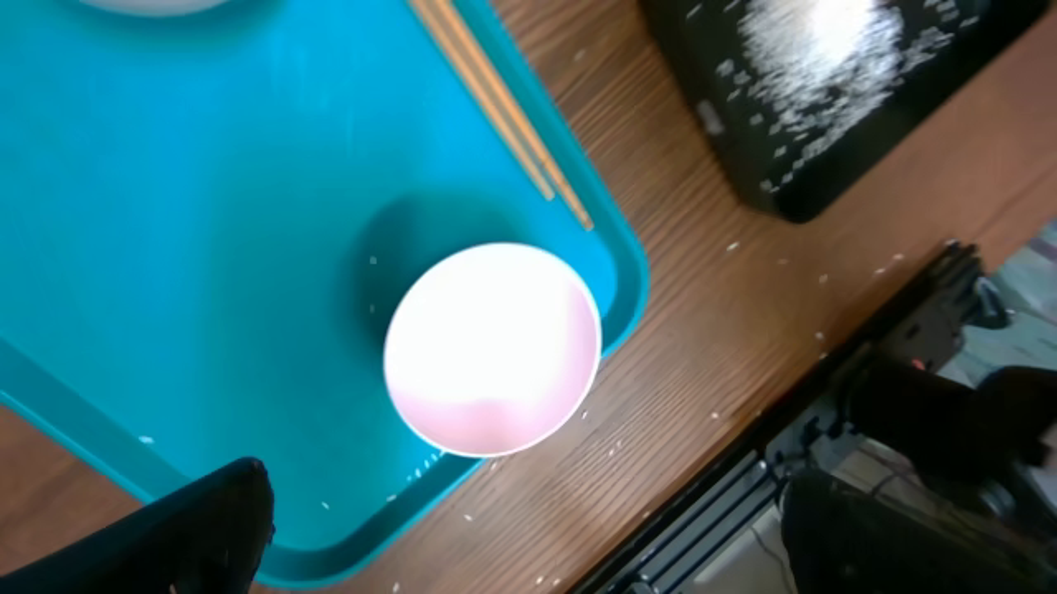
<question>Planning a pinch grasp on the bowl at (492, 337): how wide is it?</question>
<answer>12.0 cm</answer>
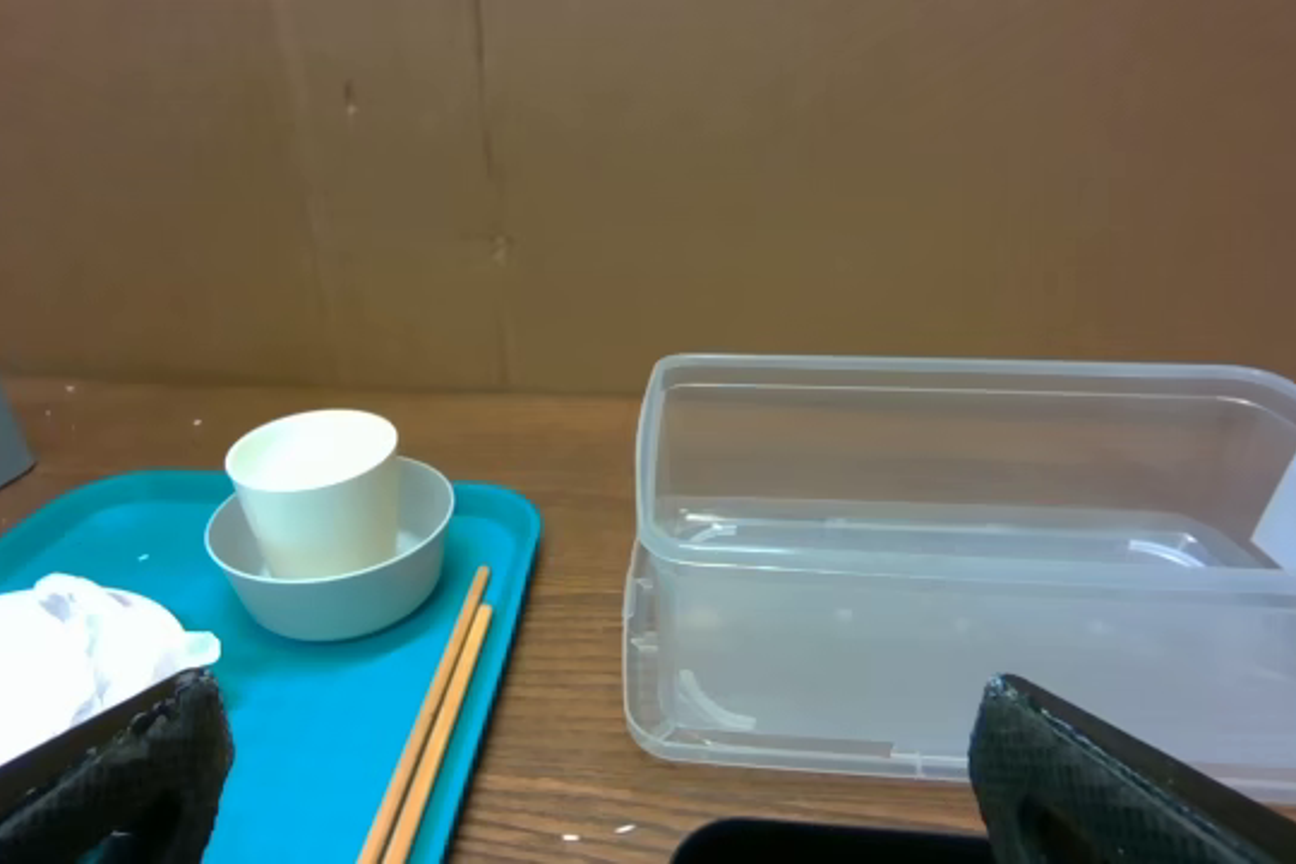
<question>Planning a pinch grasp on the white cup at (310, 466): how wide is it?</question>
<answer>6.7 cm</answer>
